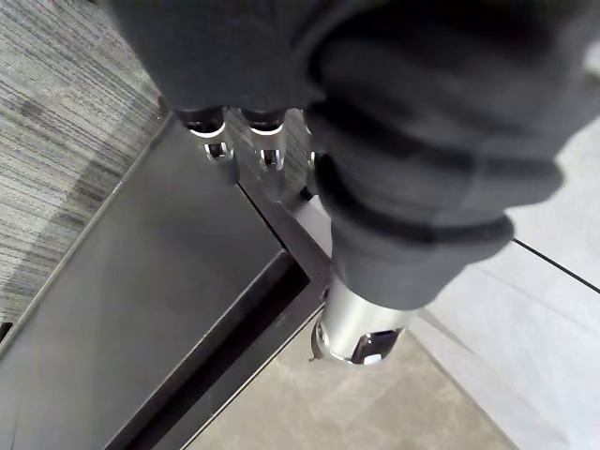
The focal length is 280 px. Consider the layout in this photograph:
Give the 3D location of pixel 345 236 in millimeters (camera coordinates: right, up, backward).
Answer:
(9, 0, -69)

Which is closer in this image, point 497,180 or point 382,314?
point 497,180

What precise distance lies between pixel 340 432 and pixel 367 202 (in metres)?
0.094

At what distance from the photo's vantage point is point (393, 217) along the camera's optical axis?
0.199 feet

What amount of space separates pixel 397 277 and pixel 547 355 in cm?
47.3

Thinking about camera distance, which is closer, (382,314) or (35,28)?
(382,314)

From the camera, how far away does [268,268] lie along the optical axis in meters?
0.151

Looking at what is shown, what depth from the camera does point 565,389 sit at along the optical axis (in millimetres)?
374

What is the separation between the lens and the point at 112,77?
441mm

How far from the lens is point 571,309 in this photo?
395 millimetres

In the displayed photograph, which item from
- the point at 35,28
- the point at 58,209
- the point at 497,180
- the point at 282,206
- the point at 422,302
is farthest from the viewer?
the point at 58,209

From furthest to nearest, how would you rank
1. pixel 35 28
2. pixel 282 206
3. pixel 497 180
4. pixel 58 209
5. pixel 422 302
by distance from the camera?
pixel 58 209
pixel 35 28
pixel 282 206
pixel 422 302
pixel 497 180

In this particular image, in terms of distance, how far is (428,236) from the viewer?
0.060m

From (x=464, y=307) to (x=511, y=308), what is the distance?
62 millimetres

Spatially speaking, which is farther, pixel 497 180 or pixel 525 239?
pixel 525 239

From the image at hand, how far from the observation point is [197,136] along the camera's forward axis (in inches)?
5.78

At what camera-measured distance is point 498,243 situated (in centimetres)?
6.4

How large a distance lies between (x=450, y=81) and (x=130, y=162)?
0.600 metres

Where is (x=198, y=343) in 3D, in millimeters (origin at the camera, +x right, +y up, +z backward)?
(-62, -60, -160)

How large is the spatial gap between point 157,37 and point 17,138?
21.99 inches

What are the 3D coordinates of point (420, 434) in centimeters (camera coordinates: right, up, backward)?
(3.7, -6.6, -9.5)

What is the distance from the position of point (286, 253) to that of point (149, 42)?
4.05 inches

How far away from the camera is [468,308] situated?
0.463 meters
